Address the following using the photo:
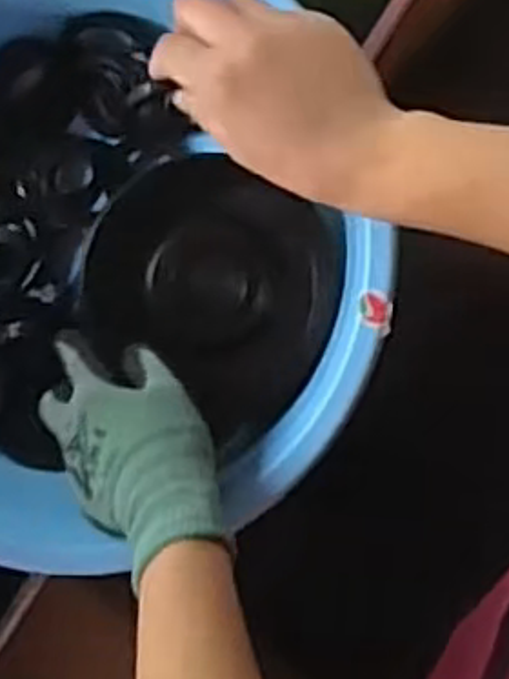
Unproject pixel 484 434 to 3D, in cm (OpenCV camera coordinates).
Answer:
(18.8, 7.6, 88.2)

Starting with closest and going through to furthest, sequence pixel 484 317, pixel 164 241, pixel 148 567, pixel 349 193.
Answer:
pixel 349 193 → pixel 148 567 → pixel 164 241 → pixel 484 317

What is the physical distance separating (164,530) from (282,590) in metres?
0.37

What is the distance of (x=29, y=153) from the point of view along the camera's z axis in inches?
28.43

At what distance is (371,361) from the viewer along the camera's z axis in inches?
23.29

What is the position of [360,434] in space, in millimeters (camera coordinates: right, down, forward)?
(89, 78, 908)

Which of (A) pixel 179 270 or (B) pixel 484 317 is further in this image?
(B) pixel 484 317

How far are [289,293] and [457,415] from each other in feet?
0.88

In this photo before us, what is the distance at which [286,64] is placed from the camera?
0.47m

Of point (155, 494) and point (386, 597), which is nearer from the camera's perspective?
point (155, 494)

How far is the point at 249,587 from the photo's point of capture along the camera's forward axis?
0.90 meters

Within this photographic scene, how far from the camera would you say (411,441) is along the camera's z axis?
89.9 cm

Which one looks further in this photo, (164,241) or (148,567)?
(164,241)

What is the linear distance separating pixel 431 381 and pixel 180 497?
379 mm

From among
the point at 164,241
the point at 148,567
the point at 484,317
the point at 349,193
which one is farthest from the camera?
the point at 484,317

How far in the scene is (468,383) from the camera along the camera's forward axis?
2.906ft

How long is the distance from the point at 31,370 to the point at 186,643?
28.0 cm

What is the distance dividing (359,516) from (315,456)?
0.33 metres

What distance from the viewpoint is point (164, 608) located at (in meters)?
0.52

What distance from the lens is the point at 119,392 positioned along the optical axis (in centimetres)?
60.1

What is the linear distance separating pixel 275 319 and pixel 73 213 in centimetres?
16.4

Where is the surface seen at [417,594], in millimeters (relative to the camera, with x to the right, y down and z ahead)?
(132, 204, 889)

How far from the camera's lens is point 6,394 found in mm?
717
